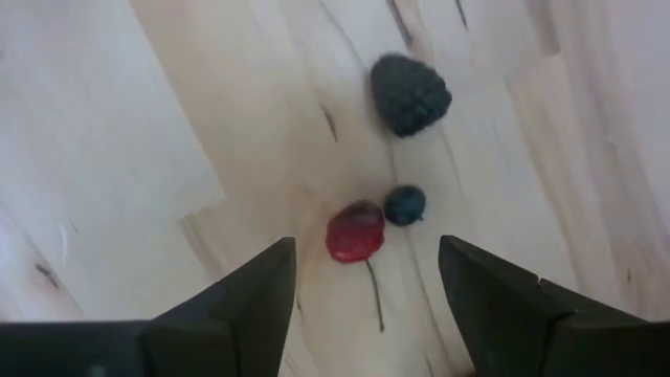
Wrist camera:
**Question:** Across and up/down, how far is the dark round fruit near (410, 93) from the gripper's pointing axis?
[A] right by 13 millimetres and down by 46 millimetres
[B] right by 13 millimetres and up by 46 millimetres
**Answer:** B

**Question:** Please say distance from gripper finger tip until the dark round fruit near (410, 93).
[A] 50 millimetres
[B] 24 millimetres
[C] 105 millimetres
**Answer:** A

